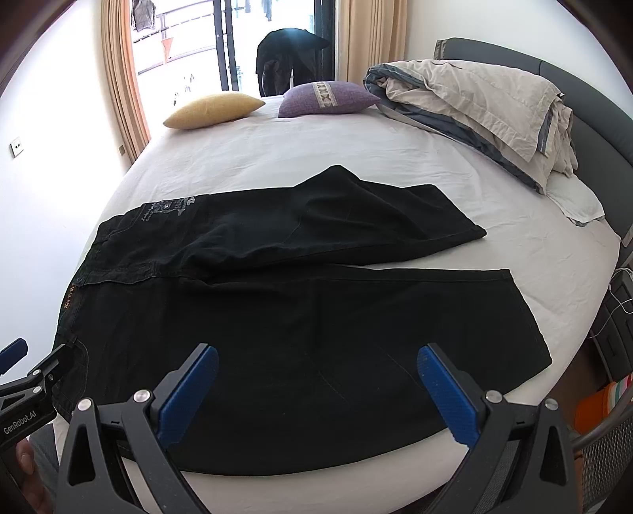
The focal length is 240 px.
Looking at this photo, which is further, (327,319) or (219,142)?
(219,142)

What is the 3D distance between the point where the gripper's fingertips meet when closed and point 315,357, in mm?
109

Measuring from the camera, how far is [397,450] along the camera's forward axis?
174 mm

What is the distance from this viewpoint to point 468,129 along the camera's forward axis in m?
0.725

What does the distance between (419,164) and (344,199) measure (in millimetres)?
398

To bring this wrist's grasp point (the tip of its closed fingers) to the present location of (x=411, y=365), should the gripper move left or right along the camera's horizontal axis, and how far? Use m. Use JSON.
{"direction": "right", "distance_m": 0.094}

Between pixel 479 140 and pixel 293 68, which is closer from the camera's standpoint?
pixel 479 140

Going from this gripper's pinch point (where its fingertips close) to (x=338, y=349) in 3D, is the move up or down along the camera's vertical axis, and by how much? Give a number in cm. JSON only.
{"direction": "down", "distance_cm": 3.9}

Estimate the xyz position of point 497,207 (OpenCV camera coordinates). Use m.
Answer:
(0.448, -0.164, 0.475)

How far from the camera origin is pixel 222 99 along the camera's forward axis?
763 mm

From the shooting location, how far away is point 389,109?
0.900 metres

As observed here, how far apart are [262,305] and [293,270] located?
2.20 inches

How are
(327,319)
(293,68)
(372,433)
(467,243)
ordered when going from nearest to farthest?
(372,433) → (327,319) → (467,243) → (293,68)

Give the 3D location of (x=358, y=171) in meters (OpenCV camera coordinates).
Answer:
(0.093, -0.231, 0.520)

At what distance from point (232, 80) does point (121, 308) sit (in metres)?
2.545

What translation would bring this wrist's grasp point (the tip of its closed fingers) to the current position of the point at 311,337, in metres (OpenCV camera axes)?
(-0.007, 0.028, 0.112)

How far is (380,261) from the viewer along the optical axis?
1.003 feet

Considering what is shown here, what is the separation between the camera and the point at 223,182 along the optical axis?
464 millimetres

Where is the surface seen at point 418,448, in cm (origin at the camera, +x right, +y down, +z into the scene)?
(9.6, 16.6, 17.3)

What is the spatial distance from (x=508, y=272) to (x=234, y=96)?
109.4cm

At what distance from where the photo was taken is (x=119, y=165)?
1447 millimetres

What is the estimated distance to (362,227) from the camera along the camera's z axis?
1.007 feet

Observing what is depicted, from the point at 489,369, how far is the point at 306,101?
1058 millimetres

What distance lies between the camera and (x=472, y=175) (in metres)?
0.578

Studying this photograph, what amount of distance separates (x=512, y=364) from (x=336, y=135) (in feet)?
2.388

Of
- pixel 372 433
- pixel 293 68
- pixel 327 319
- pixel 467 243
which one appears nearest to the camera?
pixel 372 433

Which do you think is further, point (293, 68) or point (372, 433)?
point (293, 68)
